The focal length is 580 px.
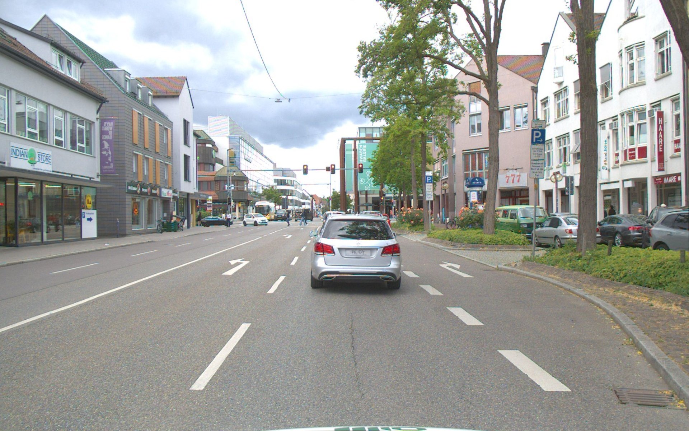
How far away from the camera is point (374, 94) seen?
49.9 metres

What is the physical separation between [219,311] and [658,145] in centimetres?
2899

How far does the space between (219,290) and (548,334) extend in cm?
644

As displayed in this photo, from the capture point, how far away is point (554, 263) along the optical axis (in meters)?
15.0

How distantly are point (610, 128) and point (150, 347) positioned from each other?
35.9 metres

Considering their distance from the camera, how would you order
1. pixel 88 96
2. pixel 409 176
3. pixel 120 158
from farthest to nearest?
pixel 409 176, pixel 120 158, pixel 88 96

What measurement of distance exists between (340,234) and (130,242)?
24.8 m

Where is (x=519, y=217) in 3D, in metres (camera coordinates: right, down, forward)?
(8.72, 0.25, 29.75)

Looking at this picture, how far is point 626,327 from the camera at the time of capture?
7.77 meters

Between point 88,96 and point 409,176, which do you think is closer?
point 88,96

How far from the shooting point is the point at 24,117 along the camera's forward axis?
3045 cm

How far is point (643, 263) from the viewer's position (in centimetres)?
1103

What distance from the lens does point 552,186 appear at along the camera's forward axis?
46728mm

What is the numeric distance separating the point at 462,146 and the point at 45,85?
40827 mm

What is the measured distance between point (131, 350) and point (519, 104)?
52.5m

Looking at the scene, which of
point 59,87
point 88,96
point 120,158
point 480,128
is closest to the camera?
point 59,87

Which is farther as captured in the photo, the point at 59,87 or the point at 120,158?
the point at 120,158

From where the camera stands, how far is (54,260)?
21.1 meters

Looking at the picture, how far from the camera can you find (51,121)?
2856cm

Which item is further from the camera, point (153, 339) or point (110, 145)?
point (110, 145)

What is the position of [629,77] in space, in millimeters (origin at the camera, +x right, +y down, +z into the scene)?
(16366, -7503, 33917)

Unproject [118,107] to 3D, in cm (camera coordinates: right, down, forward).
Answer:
(-1528, -654, 3823)

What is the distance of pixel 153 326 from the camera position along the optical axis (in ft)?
25.5
